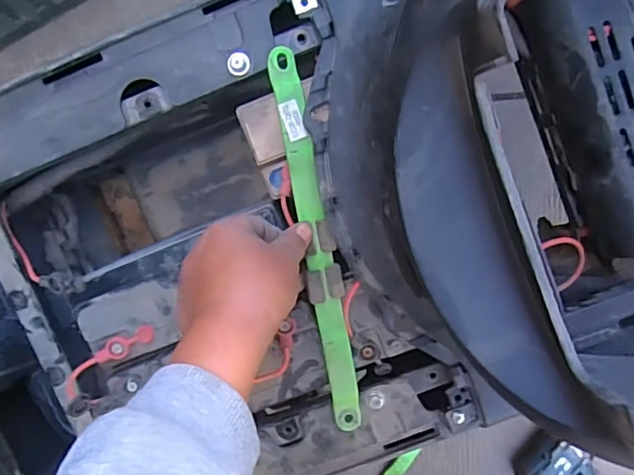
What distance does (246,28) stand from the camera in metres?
0.400

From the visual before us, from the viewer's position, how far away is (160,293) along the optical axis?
1.404 feet

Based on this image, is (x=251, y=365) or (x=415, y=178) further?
(x=251, y=365)

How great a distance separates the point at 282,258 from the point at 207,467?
14.0 centimetres

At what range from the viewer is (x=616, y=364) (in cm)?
36.4

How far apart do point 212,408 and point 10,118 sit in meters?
0.294

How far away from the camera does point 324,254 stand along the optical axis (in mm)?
412

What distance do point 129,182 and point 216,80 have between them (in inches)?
8.85

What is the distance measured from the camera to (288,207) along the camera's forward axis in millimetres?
414

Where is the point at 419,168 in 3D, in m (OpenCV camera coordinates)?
(0.041, -0.027, 0.219)

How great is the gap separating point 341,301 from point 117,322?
0.573 feet

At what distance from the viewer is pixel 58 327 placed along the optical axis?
0.444m

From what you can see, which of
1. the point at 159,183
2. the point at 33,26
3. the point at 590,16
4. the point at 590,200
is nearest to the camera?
the point at 590,16

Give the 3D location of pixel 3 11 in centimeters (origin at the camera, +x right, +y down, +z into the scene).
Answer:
(-35.0, -25.2, 61.9)

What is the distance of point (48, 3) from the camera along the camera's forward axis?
25.40 inches

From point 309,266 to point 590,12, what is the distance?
26.3 centimetres

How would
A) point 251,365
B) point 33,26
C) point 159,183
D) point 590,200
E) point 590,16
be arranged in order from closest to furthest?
point 251,365, point 590,16, point 590,200, point 159,183, point 33,26

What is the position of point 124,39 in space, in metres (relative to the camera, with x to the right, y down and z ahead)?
(-0.142, -0.147, 0.410)

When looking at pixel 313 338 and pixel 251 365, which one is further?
pixel 313 338

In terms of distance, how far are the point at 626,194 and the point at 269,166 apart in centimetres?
26.1

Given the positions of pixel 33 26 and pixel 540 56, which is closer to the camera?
pixel 540 56

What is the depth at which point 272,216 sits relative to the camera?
0.427 meters

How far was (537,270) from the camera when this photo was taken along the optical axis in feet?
0.688
